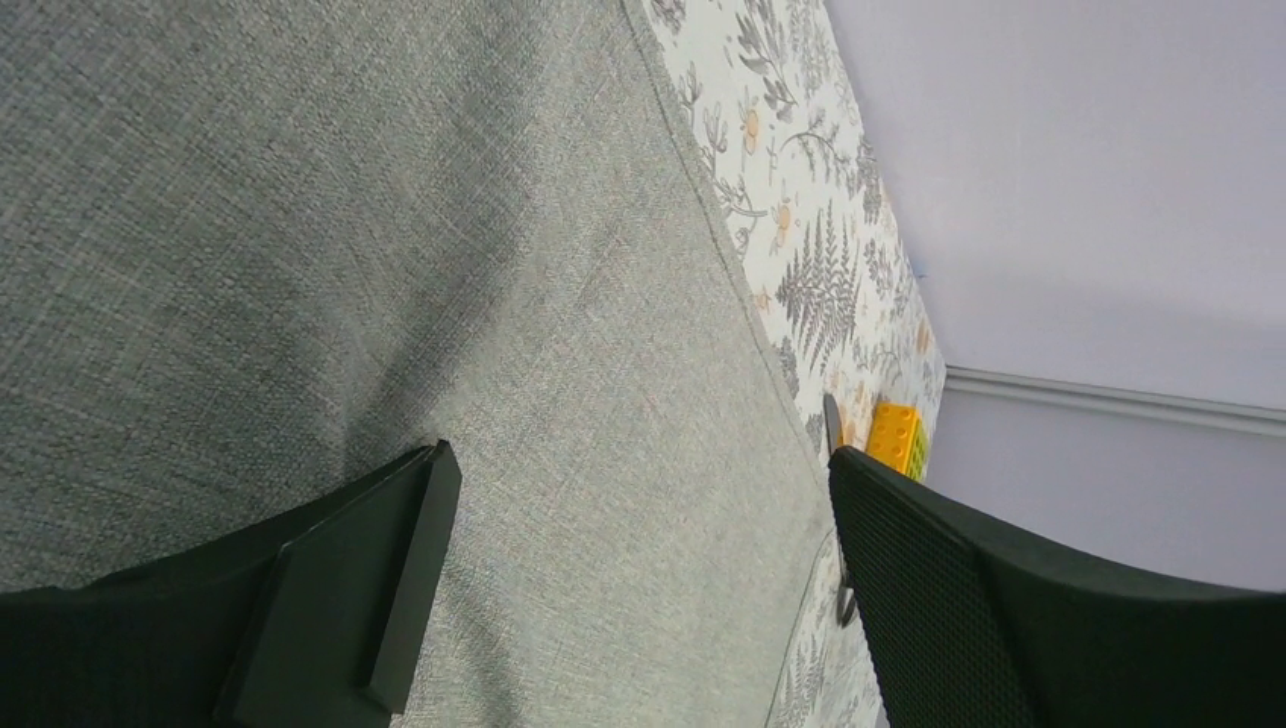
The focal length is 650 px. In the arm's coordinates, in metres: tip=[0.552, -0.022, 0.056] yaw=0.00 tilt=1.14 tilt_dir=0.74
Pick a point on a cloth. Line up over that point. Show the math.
Cloth: pixel (367, 246)
Where the gripper would land: (503, 425)
Gap right in the picture ~ -0.037 m
Gap up in the picture ~ 0.047 m
Picture right, in the arm's axes = (cos(yaw), sin(yaw)) = (cos(0.00), sin(0.00)) = (1.000, 0.000)
Picture up, in the arm's axes = (-sin(yaw), cos(yaw)) = (0.000, 1.000)
Move = gap right * picture right + gap up * picture up = -0.037 * (1.000, 0.000) + 0.047 * (0.000, 1.000) = (-0.037, 0.047) m
Goal = tip + move = (0.552, -0.022) + (-0.037, 0.047) = (0.515, 0.025) m
Length of the move = sqrt((-0.037)**2 + 0.047**2) = 0.060 m
Already lined up (within 0.02 m)? 0.060 >= 0.02, so no
